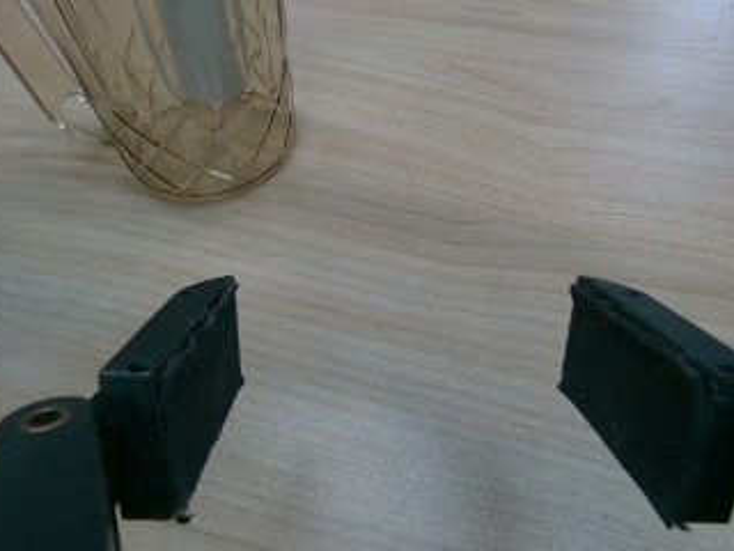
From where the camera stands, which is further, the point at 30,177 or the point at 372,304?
the point at 30,177

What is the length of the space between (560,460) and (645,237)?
0.293ft

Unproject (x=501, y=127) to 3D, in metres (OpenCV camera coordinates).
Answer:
(0.057, -0.063, 0.212)

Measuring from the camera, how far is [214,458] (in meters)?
0.135

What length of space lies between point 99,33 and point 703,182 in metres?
0.215

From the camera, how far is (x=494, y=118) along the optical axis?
0.215 metres

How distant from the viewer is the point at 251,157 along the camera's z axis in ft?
0.606

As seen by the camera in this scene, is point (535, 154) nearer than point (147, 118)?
No

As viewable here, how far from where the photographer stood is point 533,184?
192 millimetres

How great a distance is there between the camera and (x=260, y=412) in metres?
0.142

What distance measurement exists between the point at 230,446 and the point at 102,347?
0.180 ft

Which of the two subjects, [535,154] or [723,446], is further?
[535,154]

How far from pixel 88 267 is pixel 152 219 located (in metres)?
0.028

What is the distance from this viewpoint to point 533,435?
137mm

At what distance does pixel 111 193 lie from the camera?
7.60 inches

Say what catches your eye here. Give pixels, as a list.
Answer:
- amber glass cup (184, 104)

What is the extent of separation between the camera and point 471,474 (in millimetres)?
132

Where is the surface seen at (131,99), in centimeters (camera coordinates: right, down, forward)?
(-7.6, -5.6, 15.8)
